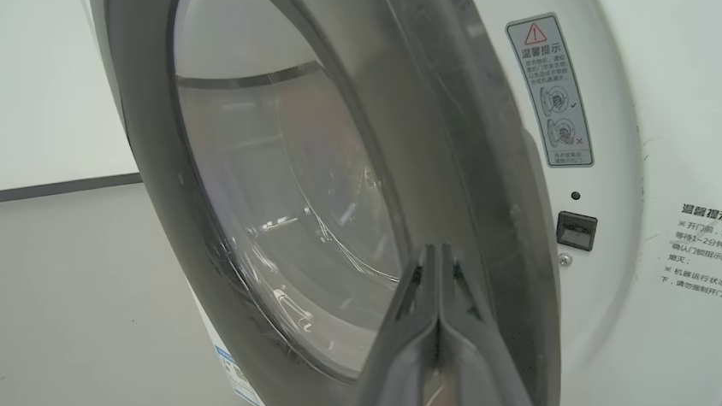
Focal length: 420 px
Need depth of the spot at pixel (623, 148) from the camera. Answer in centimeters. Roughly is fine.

About 19 cm.

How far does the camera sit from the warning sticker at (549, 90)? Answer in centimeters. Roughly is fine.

About 21 cm.

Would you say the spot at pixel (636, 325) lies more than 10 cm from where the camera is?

Yes.

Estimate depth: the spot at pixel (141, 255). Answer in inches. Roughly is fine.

About 47 in.

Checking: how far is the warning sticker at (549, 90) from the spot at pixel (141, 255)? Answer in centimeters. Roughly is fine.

About 120 cm.

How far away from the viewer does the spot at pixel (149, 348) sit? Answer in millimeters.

About 869 mm.

